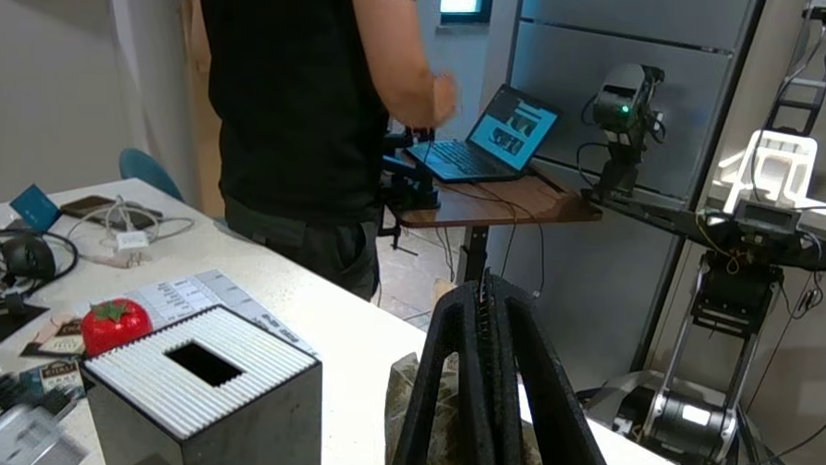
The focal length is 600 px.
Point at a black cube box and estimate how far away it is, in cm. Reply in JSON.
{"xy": [203, 397], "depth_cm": 44.8}
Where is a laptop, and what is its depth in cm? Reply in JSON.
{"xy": [491, 156], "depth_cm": 167.5}
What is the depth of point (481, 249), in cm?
165.0
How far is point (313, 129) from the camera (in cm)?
100.0
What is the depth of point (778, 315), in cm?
151.0
